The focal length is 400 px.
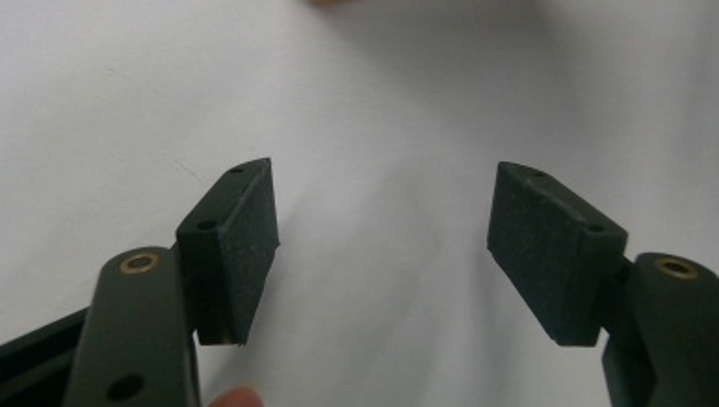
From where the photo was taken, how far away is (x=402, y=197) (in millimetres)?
134

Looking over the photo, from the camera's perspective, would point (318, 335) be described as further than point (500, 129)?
No

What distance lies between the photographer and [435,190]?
137 mm

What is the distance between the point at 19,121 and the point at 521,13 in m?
0.20

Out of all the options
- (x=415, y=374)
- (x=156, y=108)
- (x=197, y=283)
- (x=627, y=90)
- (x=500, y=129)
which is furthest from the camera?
(x=627, y=90)

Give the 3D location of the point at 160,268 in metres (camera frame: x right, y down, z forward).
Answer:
(-0.034, 0.011, 0.068)

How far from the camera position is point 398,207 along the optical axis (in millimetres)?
132

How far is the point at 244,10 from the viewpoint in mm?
158

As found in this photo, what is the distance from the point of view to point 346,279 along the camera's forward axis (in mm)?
119

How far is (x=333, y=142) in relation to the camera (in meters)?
0.14

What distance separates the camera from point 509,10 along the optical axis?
18.5 cm

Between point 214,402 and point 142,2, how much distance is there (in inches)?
5.65

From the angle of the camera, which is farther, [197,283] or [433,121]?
[433,121]

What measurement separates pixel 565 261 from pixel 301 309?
69mm

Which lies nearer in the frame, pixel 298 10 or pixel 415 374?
pixel 415 374

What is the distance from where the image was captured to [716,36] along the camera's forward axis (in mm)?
206

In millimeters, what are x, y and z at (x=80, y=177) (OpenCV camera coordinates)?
(-83, -8, 118)

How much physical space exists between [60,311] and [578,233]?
0.400 feet

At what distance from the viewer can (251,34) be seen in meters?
0.15

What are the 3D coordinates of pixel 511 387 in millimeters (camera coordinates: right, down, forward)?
(43, 52, 113)

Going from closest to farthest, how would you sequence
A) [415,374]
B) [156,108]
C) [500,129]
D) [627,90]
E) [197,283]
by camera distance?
[197,283] → [415,374] → [156,108] → [500,129] → [627,90]

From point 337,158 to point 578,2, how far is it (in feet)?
0.51

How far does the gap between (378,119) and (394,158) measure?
17 millimetres
